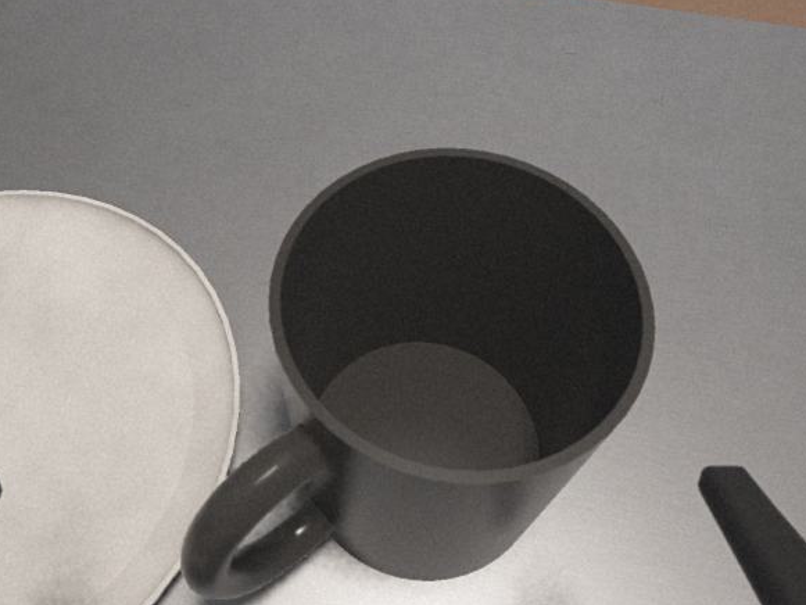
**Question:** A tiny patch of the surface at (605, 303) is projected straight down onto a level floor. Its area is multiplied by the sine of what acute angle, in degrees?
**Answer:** around 0°

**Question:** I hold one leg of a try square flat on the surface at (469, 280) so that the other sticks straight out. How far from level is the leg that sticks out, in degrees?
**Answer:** around 0°

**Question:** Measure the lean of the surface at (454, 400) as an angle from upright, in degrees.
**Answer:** around 90°

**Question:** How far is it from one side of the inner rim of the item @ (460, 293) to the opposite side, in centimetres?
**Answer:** around 7cm

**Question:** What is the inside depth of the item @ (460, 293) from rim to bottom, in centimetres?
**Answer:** around 9cm

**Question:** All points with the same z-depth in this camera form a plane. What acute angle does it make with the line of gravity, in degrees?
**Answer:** around 60°

